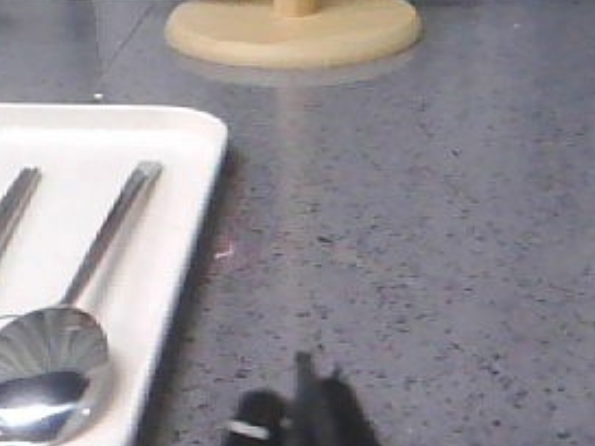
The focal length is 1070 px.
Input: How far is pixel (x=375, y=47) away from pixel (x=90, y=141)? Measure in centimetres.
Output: 18.6
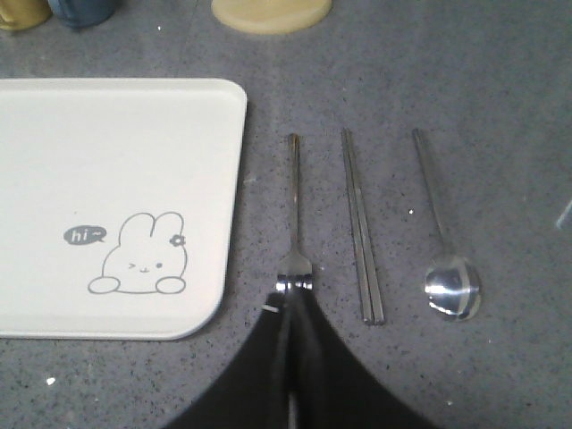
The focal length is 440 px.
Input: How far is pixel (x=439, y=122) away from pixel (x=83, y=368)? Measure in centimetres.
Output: 34.6
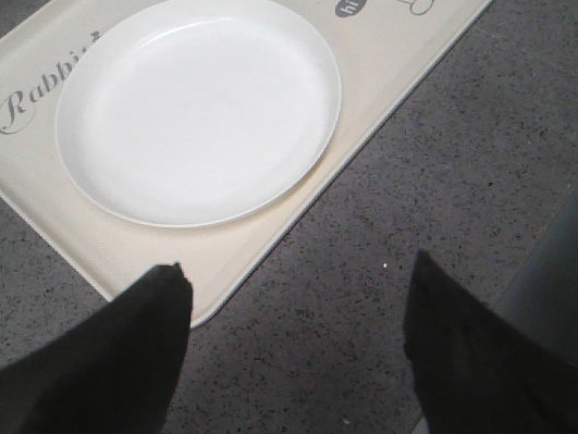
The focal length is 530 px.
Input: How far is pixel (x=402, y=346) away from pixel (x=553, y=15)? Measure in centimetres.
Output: 25.6
